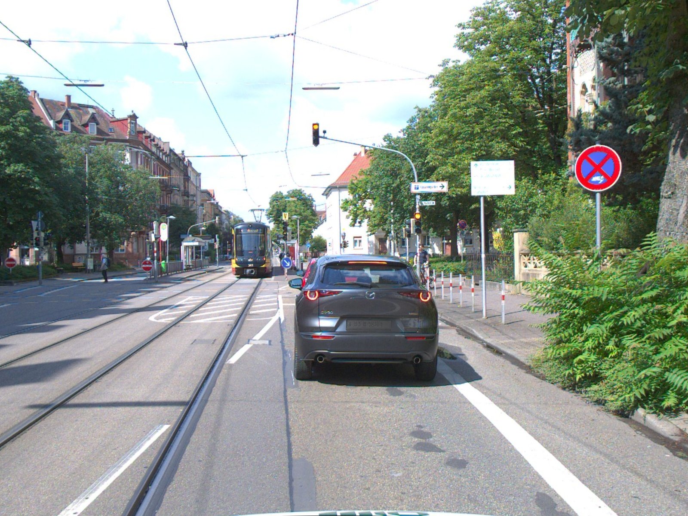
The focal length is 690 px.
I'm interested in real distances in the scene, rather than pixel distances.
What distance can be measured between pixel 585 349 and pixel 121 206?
6739cm

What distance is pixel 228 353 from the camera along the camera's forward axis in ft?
35.3

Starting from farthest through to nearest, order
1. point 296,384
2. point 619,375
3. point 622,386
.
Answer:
point 296,384
point 622,386
point 619,375

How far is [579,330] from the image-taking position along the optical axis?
27.7 feet

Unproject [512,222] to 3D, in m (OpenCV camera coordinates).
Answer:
(6.08, -1.20, 25.09)

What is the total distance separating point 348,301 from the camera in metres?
8.07

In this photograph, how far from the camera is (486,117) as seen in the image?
33308 mm

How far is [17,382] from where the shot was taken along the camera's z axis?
27.7 feet

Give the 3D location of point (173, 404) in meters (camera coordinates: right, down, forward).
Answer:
(-1.75, 1.43, 7.09)

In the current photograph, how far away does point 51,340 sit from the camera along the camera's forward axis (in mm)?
12882

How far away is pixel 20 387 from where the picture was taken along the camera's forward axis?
8.16 meters

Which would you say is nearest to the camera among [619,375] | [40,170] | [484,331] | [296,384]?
[619,375]

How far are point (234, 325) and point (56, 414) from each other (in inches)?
320

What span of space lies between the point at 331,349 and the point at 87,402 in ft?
8.88

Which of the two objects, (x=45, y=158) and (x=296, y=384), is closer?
(x=296, y=384)

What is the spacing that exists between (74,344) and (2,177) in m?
38.4

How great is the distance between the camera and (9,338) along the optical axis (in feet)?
44.9

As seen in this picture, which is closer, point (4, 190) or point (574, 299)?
point (574, 299)

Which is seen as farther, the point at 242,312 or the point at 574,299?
the point at 242,312

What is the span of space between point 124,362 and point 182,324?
17.4 ft

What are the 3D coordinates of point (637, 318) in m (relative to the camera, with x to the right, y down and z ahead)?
(3.24, 0.64, 7.71)

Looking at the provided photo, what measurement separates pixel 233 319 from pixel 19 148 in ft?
124

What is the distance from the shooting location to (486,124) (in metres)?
33.8
